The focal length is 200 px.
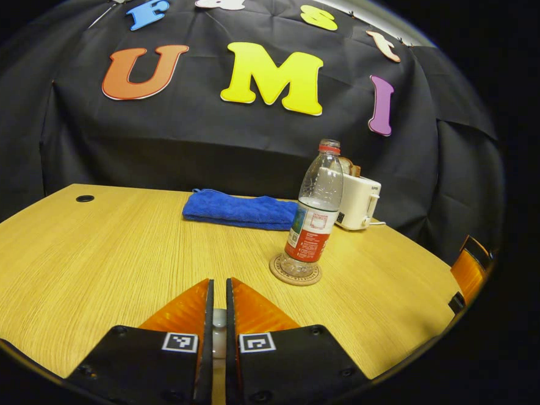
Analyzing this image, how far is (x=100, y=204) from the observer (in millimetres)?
352

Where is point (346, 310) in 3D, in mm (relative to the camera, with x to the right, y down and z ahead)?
(116, 162, 214)

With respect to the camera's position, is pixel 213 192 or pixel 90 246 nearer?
pixel 90 246

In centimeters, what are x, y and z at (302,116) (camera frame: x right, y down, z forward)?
(12.3, -31.9, 59.3)

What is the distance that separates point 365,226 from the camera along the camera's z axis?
1.655 ft

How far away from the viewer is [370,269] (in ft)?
1.070

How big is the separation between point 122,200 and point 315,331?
1.782 feet

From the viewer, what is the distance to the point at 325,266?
321mm

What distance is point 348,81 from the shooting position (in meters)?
0.592

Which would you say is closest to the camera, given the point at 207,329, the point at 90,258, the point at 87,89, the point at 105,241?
the point at 207,329

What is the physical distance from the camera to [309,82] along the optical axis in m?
0.559

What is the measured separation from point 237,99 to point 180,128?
207 mm

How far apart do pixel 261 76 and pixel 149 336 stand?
70.9 cm

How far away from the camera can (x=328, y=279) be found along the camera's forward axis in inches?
11.20

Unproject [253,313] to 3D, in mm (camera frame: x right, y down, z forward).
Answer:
(-5, 72, 95)

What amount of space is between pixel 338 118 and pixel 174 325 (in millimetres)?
756

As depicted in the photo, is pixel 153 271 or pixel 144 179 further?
pixel 144 179

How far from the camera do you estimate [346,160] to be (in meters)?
0.557

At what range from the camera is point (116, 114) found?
41.7 centimetres

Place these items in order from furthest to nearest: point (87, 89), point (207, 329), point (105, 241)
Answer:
point (87, 89) → point (105, 241) → point (207, 329)

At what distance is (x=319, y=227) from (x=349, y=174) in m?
0.365

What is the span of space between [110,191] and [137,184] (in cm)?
9.8
